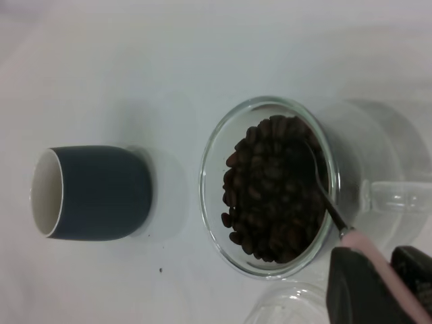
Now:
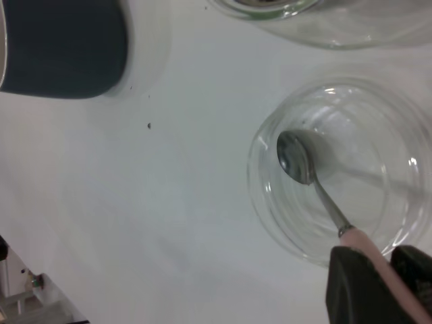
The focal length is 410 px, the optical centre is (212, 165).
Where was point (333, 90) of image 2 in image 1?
[307, 290]
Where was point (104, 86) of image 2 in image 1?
[128, 230]
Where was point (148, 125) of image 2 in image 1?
[160, 269]
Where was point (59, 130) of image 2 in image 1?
[80, 248]
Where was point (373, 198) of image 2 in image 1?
out of view
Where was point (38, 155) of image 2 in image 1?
[55, 263]
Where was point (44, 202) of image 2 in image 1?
[54, 307]
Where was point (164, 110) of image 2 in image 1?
[176, 261]
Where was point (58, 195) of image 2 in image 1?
[69, 304]
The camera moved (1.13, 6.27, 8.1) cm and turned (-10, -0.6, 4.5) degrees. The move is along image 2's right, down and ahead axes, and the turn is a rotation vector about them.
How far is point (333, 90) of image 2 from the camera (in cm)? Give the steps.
In image 1: (307, 290)
Lens distortion: small
Without the rotation = (307, 290) rotated by (10, 0.6, -4.5) degrees = (315, 208)
Shift in y = 208 − 90 = 118 px
Pixels from centre = 208 − 165 = 43 px
Depth = (focal length × move down − pixels from centre × move ahead) / shift = (410 × 6.27 − 43 × 8.1) / 118 = (2570.7 − 348.3) / 118 = 2222.4 / 118 = 18.8 cm
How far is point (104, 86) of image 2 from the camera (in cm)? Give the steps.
In image 1: (128, 230)
Lens distortion: small
Without the rotation = (128, 230) rotated by (10, 0.6, -4.5) degrees = (136, 164)
Shift in y = 164 − 86 = 78 px
Pixels from centre = 164 − 165 = -1 px
Depth = (focal length × move down − pixels from centre × move ahead) / shift = (410 × 6.27 − (-1) × 8.1) / 78 = (2570.7 − (-8.1)) / 78 = 2578.8 / 78 = 33.1 cm
